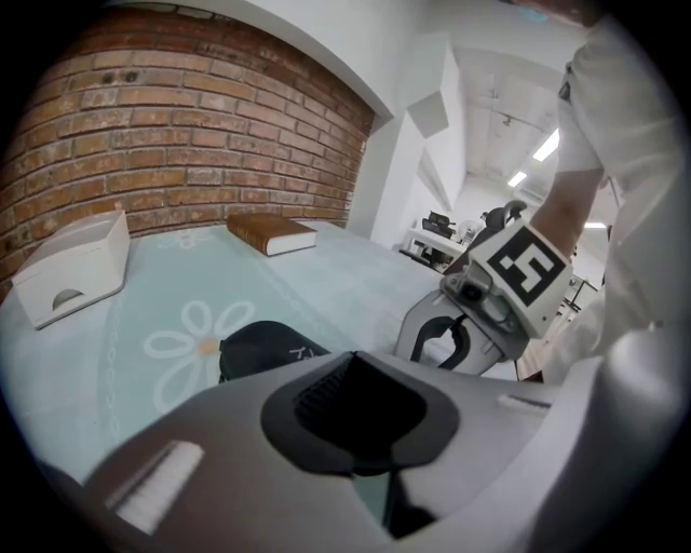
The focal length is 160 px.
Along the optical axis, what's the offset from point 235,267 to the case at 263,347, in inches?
about -6.5 inches
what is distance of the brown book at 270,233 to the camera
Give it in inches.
about 13.5 inches
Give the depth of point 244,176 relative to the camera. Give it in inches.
about 18.5 inches
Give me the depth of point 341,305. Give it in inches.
about 10.4 inches
